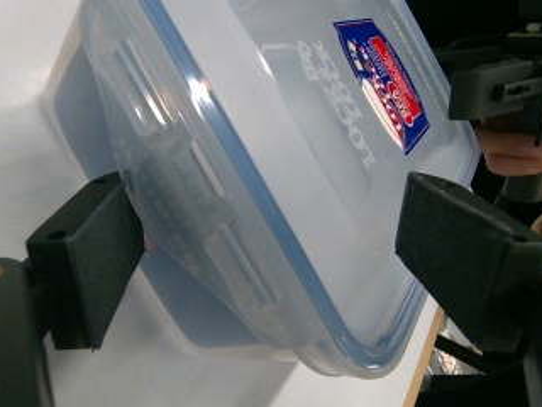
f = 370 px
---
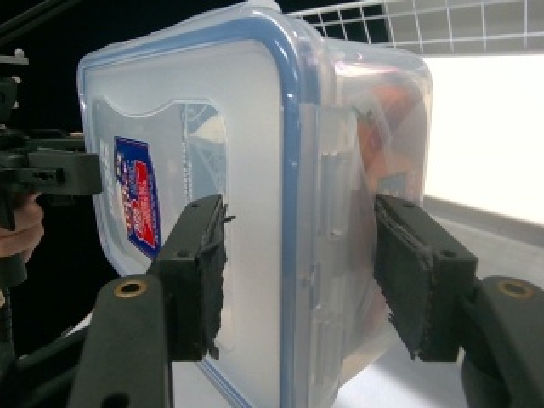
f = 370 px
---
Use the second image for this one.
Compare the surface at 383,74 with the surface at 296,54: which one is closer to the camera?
surface at 296,54

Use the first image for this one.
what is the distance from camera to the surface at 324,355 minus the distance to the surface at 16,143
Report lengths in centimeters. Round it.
-3

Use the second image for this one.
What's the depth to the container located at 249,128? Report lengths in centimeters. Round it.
10

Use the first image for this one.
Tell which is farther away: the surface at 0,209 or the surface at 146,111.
surface at 0,209

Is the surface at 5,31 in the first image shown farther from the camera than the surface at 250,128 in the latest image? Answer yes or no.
yes

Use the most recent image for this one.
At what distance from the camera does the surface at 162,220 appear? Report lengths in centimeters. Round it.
18

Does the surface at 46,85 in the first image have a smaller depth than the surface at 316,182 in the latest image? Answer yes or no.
no

